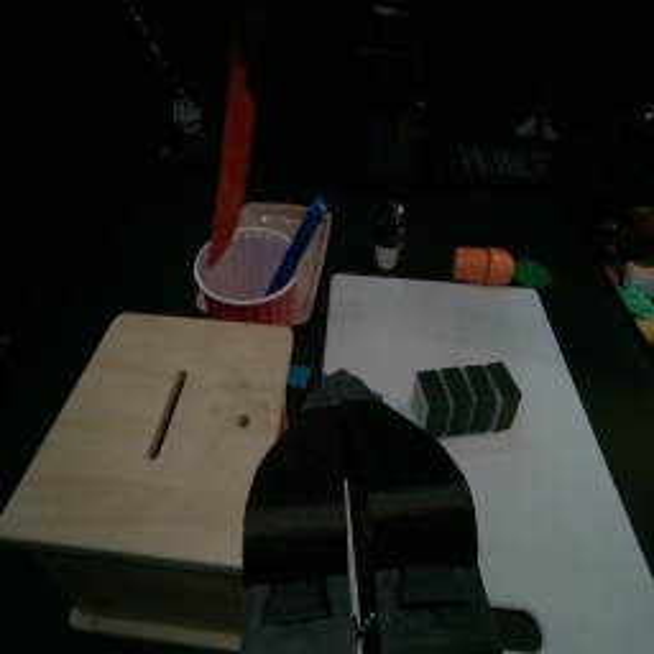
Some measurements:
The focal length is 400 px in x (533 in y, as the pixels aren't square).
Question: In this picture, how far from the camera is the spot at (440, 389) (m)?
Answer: 0.332 metres.

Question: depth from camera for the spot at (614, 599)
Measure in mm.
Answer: 265 millimetres.

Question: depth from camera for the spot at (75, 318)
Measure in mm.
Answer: 439 millimetres.

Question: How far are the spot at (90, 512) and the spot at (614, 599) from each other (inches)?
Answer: 12.7 inches.

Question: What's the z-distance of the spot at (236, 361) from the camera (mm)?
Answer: 244 millimetres.

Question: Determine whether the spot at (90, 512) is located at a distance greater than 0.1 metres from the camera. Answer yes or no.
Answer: Yes.

